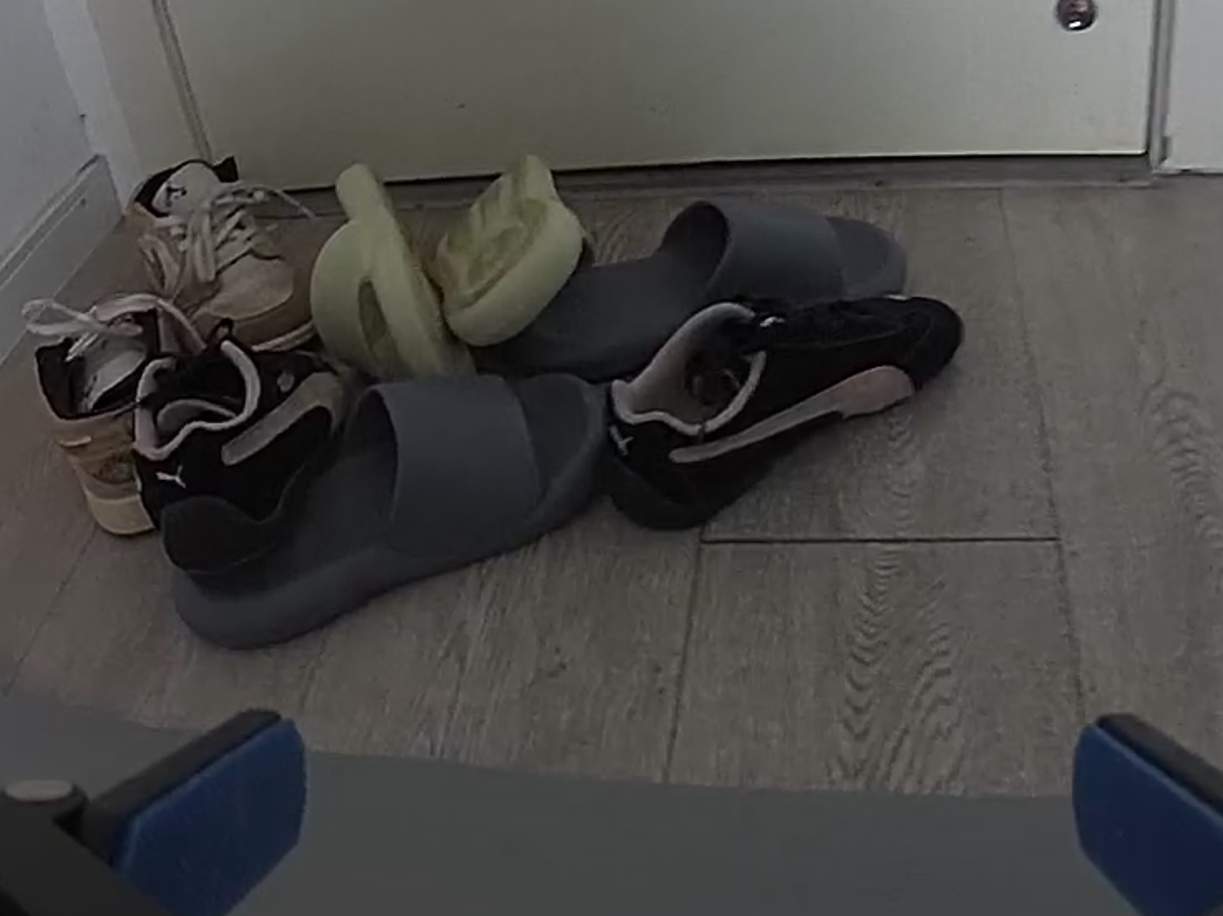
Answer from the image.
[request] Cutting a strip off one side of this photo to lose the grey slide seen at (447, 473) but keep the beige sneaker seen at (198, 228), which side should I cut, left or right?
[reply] Right
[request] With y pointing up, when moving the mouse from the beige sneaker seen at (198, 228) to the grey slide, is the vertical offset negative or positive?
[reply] Negative
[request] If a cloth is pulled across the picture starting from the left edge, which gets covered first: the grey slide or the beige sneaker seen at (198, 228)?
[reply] The beige sneaker
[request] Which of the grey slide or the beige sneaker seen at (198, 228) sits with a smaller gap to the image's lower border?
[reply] The grey slide
